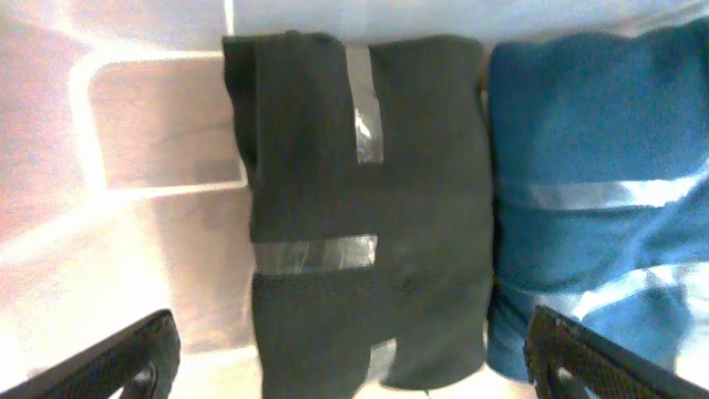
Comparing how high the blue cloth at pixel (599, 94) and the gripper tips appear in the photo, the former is higher.
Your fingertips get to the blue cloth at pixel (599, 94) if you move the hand 0.11 m right, 0.04 m up and 0.10 m forward.
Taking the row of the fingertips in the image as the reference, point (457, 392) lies below it.
